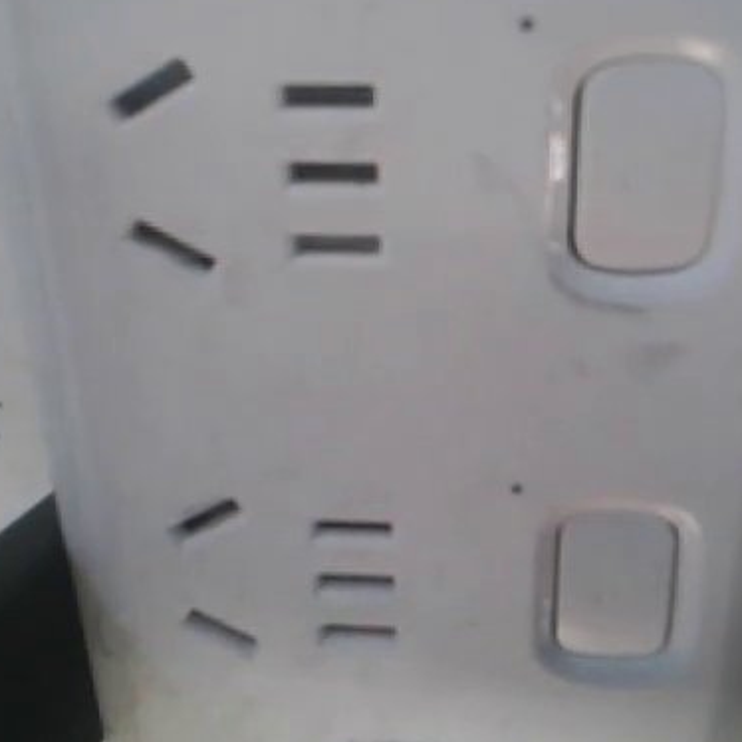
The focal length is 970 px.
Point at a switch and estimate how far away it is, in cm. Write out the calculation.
Pixel: (618, 554)
Edge pixels: (554, 579), (673, 588)
Size in pixels = √((673 − 554)² + (588 − 579)²) = 119 px
Physical size ≈ 1.0 cm
Distance from the camera = focal length × physical size ÷ size in pixels = 970 × 1.0 ÷ 119 = 8.2 cm
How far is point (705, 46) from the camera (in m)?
0.067
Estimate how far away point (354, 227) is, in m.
0.073
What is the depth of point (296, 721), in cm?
6.8
